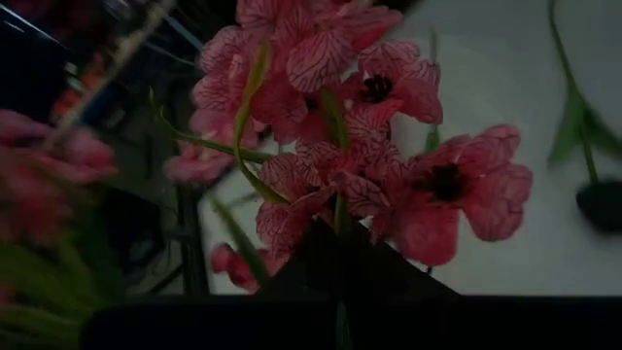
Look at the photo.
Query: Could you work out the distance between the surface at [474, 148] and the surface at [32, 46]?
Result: Around 381.3 centimeters.
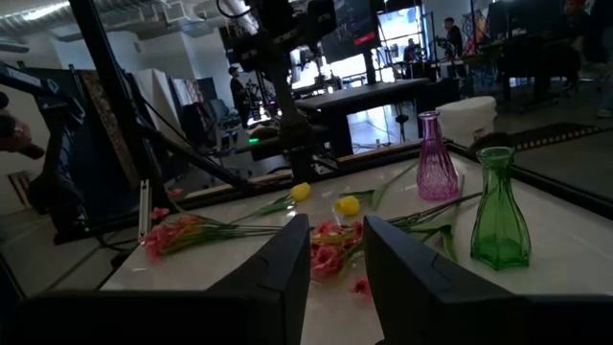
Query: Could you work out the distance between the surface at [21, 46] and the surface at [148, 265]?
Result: Around 502.2 centimeters.
